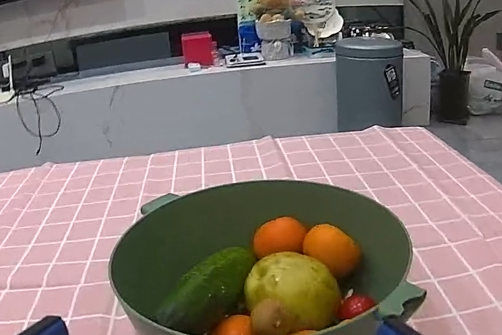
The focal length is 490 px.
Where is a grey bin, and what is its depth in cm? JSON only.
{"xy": [367, 63], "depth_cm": 161.1}
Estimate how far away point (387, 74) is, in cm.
162.0
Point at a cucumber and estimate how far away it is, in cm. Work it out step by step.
Pixel: (203, 297)
Edges: (186, 273), (232, 309)
Size in pixels = √((232 - 186)² + (309 - 273)²) = 58 px
Actual size ≈ 3.8 cm
Distance from the camera = focal length × actual size / size in pixels = 490 × 3.8 / 58 = 32.1 cm
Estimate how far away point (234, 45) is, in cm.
207.3
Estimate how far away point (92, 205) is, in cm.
60.1
